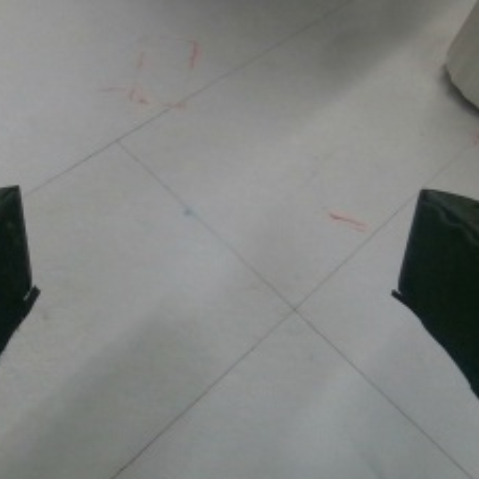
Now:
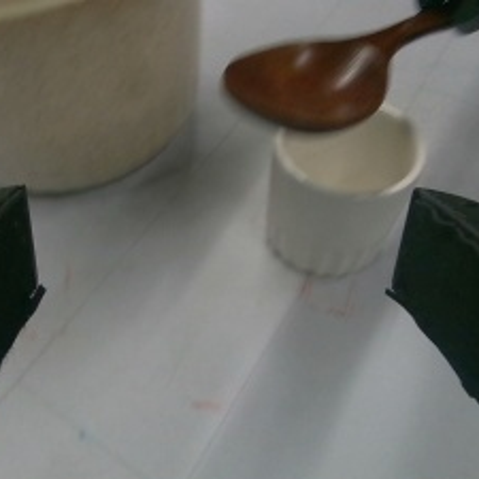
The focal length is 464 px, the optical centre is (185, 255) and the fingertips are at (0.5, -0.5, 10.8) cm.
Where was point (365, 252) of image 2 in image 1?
out of view
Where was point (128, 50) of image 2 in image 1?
out of view
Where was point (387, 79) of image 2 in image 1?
out of view
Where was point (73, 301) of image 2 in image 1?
[195, 81]
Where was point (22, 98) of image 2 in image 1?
out of view
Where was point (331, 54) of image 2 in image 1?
out of view
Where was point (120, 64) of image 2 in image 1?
out of view
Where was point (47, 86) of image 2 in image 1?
out of view
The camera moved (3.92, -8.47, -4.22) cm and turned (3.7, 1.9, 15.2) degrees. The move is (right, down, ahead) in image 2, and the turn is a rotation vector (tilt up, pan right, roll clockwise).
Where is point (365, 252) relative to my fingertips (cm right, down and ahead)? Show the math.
Same point in image 1: out of view, so can't triangulate
Estimated depth ≈ 22.1 cm
Right of the camera = (x - centre x) × depth / focal length = (365 - 185) × 22.1 / 464 = 8.6 cm
Down from the camera = (y - centre y) × depth / focal length = (252 - 255) × 22.1 / 464 = -0.1 cm
Offset = (right, down, depth) - fingertips = (8.6, -0.1, 22.1) - (0.5, -0.5, 10.8) = (8.1, 0.4, 11.3) cm
Is that point where the fingertips would close? no
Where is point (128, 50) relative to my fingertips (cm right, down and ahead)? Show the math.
Same point in image 1: out of view, so can't triangulate
Estimated depth ≈ 20.6 cm
Right of the camera = (x - centre x) × depth / focal length = (128 - 185) × 20.6 / 464 = -2.5 cm
Down from the camera = (y - centre y) × depth / focal length = (50 - 255) × 20.6 / 464 = -9.1 cm
Offset = (right, down, depth) - fingertips = (-2.5, -9.1, 20.6) - (0.5, -0.5, 10.8) = (-3.0, -8.6, 9.8) cm
Is that point where the fingertips would close? no
